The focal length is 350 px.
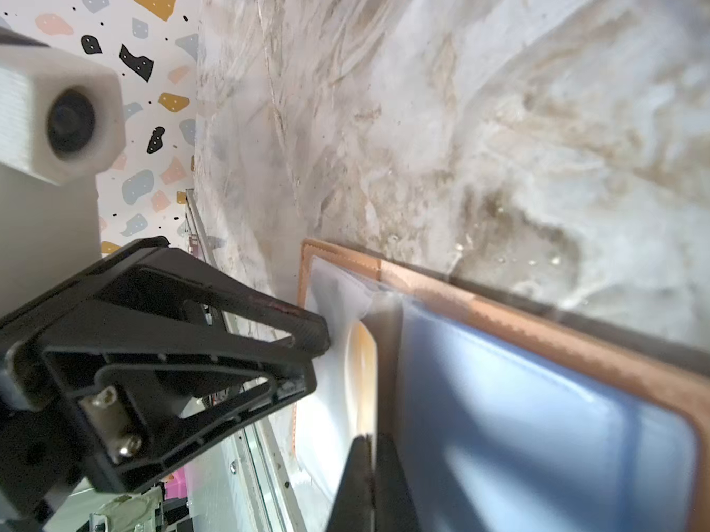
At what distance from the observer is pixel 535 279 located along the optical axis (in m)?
0.076

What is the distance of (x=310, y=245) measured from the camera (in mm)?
172

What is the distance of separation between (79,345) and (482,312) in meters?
0.116

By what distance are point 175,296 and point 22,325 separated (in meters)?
0.045

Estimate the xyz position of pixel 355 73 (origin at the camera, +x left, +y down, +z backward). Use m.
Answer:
(0.000, -0.070, -0.136)

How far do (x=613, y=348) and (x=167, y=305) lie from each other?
0.153 metres

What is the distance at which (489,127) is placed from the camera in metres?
0.084

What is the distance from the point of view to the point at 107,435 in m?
0.127

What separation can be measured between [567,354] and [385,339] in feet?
0.203

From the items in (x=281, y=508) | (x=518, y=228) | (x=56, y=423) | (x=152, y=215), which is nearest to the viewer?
(x=518, y=228)

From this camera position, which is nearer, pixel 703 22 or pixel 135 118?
pixel 703 22

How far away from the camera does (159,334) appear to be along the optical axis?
11.9 cm

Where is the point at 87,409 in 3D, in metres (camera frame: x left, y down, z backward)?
(0.086, 0.043, -0.121)

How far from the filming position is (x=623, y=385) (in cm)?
6.0

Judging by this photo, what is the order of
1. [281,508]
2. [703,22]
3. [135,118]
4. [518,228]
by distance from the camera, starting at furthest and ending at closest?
[135,118]
[281,508]
[518,228]
[703,22]

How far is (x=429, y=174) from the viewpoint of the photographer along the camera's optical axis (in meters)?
0.103

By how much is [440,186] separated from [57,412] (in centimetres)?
14.0

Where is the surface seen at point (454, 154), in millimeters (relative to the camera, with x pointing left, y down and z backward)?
(-27, -29, -94)

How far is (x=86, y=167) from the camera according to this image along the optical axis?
0.122m

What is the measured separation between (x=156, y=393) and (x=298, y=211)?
0.328ft

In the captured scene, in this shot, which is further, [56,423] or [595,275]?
[56,423]

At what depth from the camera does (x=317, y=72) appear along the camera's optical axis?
6.48 inches

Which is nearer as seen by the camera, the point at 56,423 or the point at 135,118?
the point at 56,423
